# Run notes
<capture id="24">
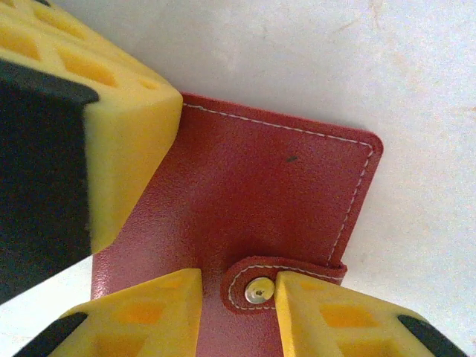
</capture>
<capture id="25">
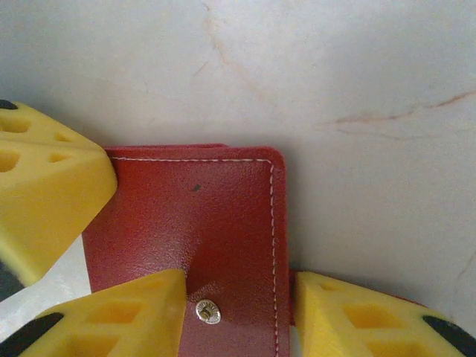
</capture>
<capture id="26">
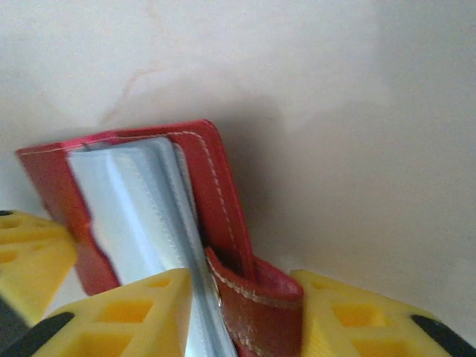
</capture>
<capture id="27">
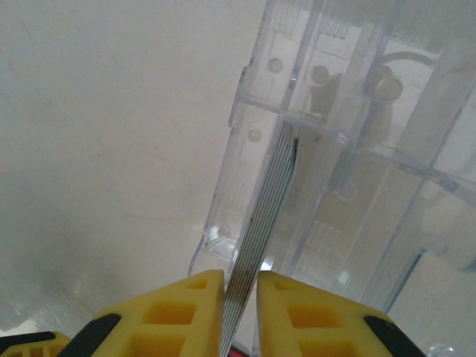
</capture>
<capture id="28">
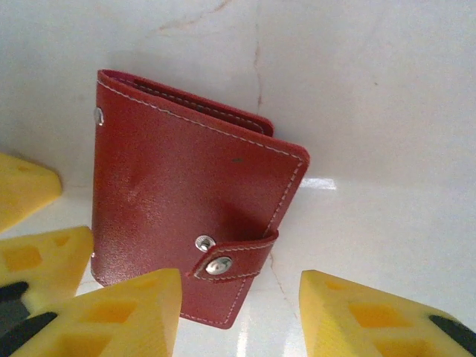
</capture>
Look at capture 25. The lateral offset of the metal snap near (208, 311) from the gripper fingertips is 11mm to the left.
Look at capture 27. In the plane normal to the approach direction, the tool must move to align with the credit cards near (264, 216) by 7mm to the right and 24mm up.
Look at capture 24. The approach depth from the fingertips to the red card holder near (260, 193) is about 6mm.
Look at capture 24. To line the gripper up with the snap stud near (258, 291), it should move 6mm to the right and 1mm down.
